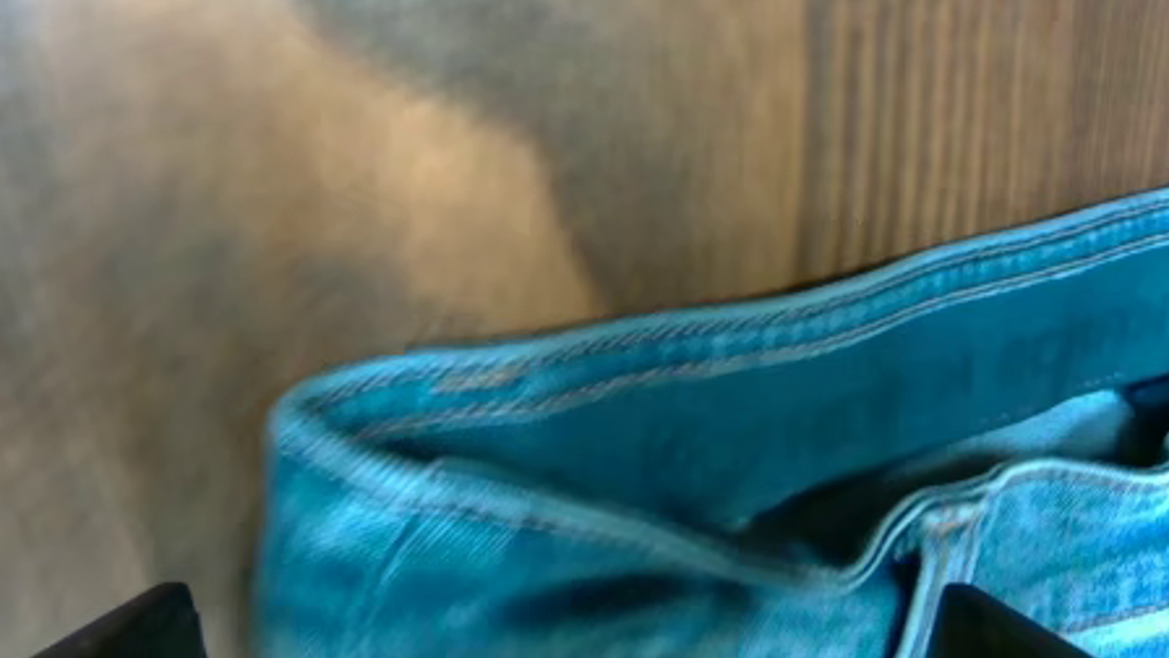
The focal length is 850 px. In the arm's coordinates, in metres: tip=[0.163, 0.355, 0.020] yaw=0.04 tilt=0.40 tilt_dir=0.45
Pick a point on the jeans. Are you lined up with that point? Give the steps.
Jeans: pixel (627, 523)
Going straight down, the gripper lands at: (499, 514)
Error right in the image ~ 0.020 m
Error up in the image ~ -0.006 m
Image right, in the arm's axes = (cos(yaw), sin(yaw)) = (cos(0.04), sin(0.04)) = (0.999, 0.040)
Image up, in the arm's axes = (-sin(yaw), cos(yaw)) = (-0.040, 0.999)
Move = error right * image right + error up * image up = 0.020 * (0.999, 0.040) + (-0.006) * (-0.040, 0.999) = (0.020, -0.005) m
New position = tip + move = (0.163, 0.355) + (0.020, -0.005) = (0.183, 0.350) m
Length of the move = sqrt(0.020**2 + (-0.005)**2) = 0.021 m
Lined up (within 0.02 m)? 0.021 >= 0.02, so no
